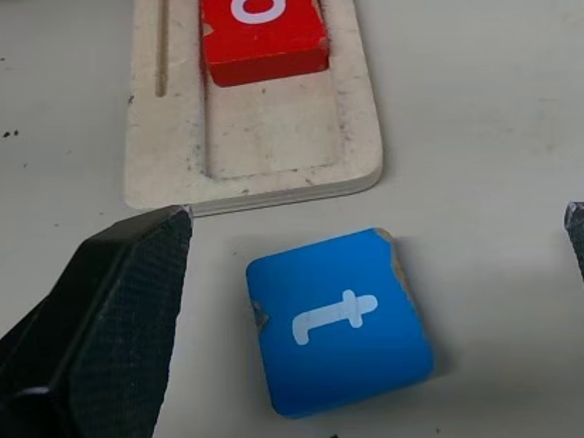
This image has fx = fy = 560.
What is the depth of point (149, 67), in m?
0.150
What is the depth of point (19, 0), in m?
0.169
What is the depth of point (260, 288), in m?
0.111
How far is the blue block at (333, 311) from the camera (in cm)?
10.8
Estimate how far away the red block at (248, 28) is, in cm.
14.5
